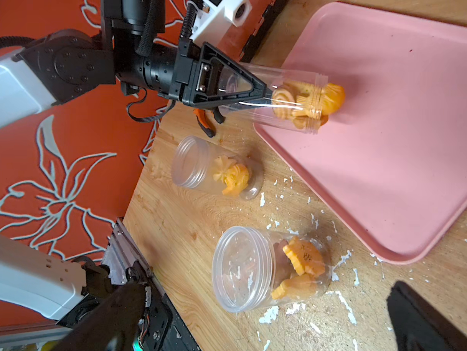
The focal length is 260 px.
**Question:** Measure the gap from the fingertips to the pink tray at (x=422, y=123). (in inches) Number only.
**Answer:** 9.8

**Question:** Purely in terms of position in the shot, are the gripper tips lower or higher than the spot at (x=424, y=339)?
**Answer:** higher

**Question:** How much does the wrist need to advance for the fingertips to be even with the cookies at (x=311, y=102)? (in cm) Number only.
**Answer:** 21.8

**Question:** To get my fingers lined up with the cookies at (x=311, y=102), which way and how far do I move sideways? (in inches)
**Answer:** 1.9 to the right

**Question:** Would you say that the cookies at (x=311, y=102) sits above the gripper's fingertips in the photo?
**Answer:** yes

